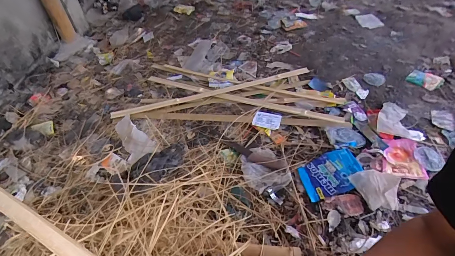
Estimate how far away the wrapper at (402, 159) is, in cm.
89.0
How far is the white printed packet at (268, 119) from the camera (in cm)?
105.0
